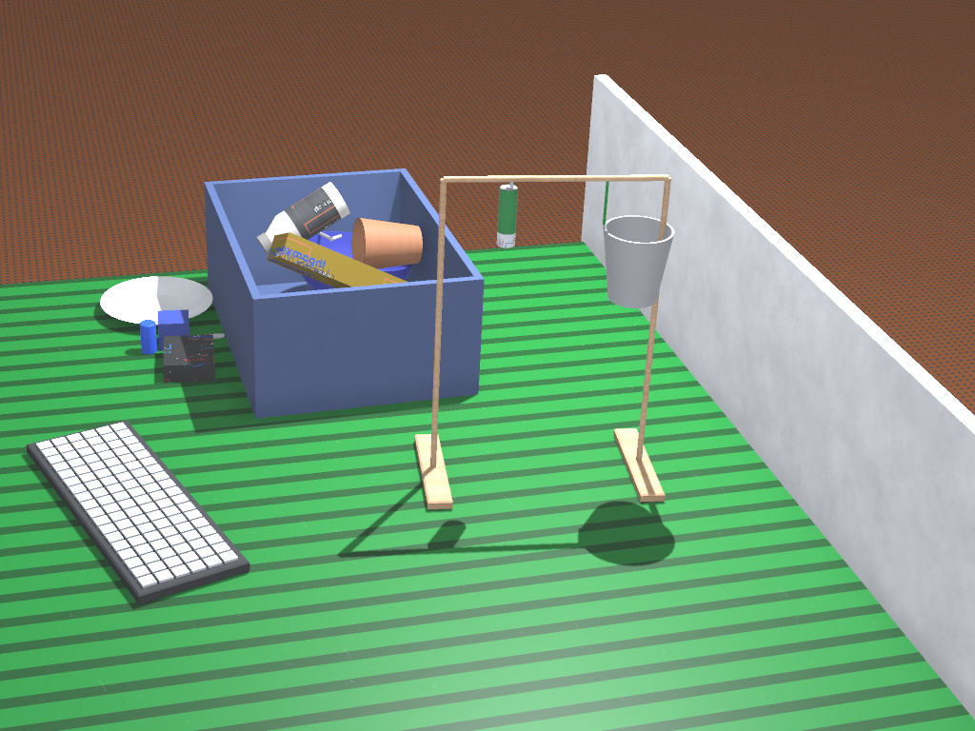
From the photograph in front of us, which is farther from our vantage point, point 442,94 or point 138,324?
point 442,94

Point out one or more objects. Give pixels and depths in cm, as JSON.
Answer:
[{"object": "battery", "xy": [507, 216], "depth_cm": 186.7}, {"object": "cylinder", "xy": [148, 337], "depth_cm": 225.4}]

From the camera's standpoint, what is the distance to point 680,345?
7.617ft

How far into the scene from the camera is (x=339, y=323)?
209.8 centimetres

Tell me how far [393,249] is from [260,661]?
0.785m

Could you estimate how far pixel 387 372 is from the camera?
7.063 ft

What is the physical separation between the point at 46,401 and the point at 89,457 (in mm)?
188

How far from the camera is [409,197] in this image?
2416 millimetres

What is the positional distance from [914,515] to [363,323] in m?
0.743

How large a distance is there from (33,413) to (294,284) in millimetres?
506

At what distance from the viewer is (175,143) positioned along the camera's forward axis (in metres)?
4.769

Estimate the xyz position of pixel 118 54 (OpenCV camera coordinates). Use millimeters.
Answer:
(-1223, -1031, 5474)

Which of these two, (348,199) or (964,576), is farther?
(348,199)

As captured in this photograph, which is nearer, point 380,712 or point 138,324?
point 380,712

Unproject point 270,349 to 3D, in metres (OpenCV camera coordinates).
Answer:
(-0.274, -0.020, 2.086)

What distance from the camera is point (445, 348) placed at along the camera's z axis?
7.094 feet

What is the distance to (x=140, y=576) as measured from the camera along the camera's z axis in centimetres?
178.2

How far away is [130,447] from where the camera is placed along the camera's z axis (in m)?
2.015
